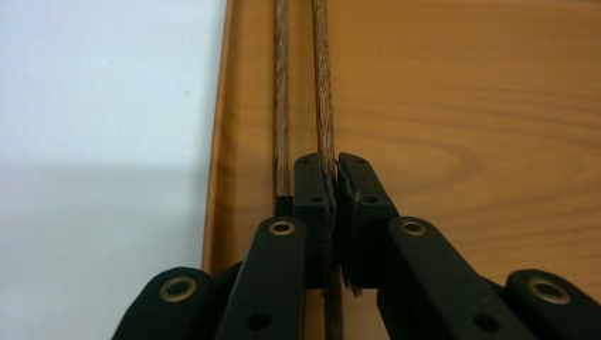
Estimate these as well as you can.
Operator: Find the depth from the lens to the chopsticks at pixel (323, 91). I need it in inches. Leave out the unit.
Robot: 4.9
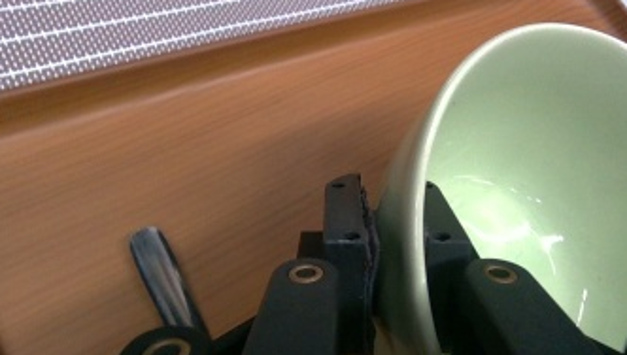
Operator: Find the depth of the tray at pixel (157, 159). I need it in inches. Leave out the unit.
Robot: 5.4
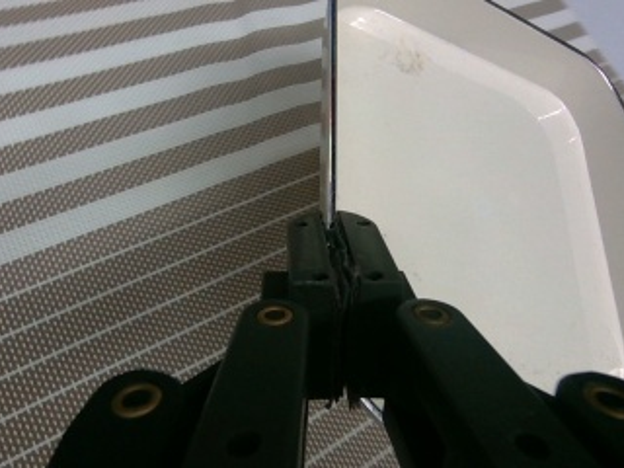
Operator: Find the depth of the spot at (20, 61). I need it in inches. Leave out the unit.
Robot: 6.7
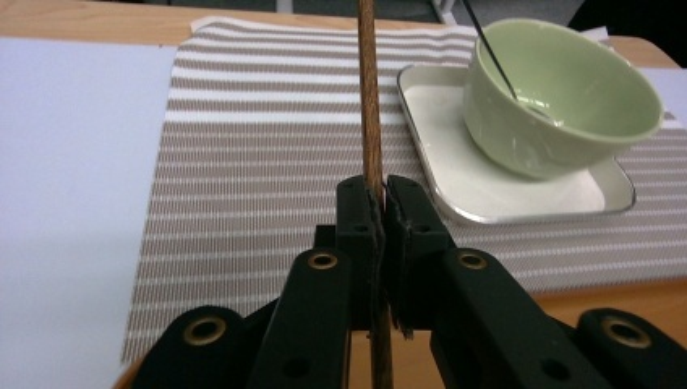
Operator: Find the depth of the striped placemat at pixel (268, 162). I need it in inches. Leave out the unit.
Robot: 9.1
